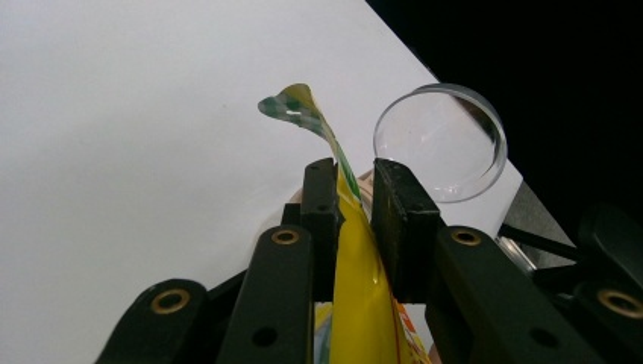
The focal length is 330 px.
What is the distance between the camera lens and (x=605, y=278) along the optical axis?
351 millimetres

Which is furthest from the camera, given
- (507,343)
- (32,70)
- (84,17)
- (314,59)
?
(314,59)

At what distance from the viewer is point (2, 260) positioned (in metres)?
0.208

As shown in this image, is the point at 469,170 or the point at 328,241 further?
the point at 469,170

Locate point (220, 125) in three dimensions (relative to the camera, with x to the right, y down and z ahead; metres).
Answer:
(-0.094, -0.053, 0.306)

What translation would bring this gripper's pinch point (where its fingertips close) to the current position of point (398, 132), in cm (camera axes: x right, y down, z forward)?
(3.9, -3.4, 10.0)

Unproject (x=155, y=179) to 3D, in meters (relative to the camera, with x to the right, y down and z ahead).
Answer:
(-0.134, -0.002, 0.265)

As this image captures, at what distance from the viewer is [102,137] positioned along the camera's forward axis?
0.258m

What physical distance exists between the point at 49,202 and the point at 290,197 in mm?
181

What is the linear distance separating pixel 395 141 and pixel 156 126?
7.89 inches

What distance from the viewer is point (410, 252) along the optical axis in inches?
3.18

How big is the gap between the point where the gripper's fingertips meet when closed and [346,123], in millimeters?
271

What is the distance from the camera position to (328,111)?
0.368 meters

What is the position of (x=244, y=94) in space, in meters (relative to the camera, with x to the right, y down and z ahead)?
(-0.077, -0.087, 0.328)

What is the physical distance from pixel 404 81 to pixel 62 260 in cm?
40.7

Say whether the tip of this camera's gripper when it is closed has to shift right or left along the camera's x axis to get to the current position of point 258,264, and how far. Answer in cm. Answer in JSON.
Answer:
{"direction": "left", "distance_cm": 2.2}

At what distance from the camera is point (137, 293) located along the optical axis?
23.3 centimetres

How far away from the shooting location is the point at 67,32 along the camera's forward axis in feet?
0.898

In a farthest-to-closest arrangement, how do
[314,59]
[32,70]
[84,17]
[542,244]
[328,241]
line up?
1. [542,244]
2. [314,59]
3. [84,17]
4. [32,70]
5. [328,241]

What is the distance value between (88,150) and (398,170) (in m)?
0.253

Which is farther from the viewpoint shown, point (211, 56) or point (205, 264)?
point (211, 56)

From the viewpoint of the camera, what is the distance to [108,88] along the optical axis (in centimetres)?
27.3

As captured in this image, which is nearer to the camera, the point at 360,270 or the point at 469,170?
the point at 360,270

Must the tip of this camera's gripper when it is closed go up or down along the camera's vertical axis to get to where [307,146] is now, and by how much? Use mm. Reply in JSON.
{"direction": "up", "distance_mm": 39}

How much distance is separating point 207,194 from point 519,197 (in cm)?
152.8

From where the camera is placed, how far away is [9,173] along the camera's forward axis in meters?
0.224

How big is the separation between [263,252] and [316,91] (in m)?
0.323
